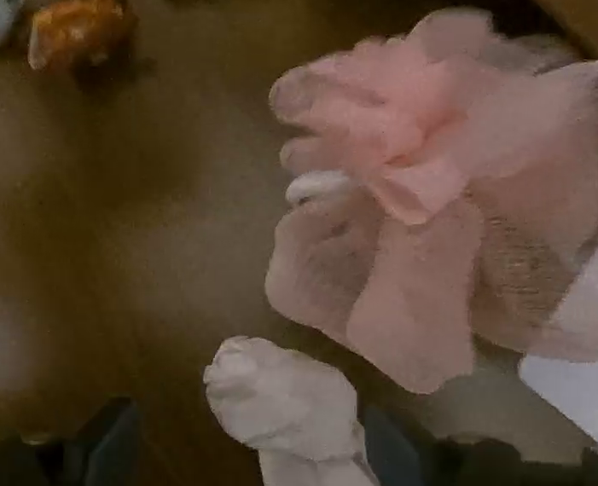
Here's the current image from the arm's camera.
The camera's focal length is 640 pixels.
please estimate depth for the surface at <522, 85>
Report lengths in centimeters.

Maybe 16.2 centimeters.

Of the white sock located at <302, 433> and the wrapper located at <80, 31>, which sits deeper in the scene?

The wrapper sits farther back.

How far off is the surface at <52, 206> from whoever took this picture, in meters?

Maybe 0.278 meters.

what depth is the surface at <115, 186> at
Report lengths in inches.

Close to 10.8 inches.

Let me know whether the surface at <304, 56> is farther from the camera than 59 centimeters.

no

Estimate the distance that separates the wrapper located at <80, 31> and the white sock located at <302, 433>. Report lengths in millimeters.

Around 193 millimeters, point to point.

